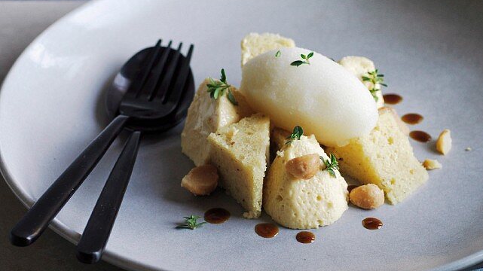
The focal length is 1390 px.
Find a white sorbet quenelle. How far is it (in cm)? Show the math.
Position in the image: (310, 95)
Edges: (243, 68), (376, 121)
Apparent span = sqrt((376 - 243)^2 + (121 - 68)^2) = 143 px
Real span ≈ 6.4 cm
Distance = focal length * real span / apparent span = 1390 * 6.4 / 143 = 62.2 cm
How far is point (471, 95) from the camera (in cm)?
69.4
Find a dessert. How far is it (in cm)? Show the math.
Position in the image: (311, 144)
Edges: (189, 119), (447, 151)
Apparent span = sqrt((447 - 189)^2 + (151 - 119)^2) = 260 px
Real span ≈ 11.7 cm
Distance = focal length * real span / apparent span = 1390 * 11.7 / 260 = 62.5 cm
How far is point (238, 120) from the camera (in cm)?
63.5
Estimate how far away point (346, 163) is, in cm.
63.0
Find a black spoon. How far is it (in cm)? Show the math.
Position in the image: (124, 160)
Edges: (86, 263), (179, 44)
Apparent span = sqrt((179 - 86)^2 + (263 - 44)^2) = 238 px
Real span ≈ 10.0 cm
Distance = focal length * real span / apparent span = 1390 * 10.0 / 238 = 58.4 cm
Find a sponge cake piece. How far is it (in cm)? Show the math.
Position in the image: (243, 160)
Edges: (241, 120), (246, 217)
Apparent span = sqrt((246 - 241)^2 + (217 - 120)^2) = 97 px
Real span ≈ 4.3 cm
Distance = focal length * real span / apparent span = 1390 * 4.3 / 97 = 61.6 cm
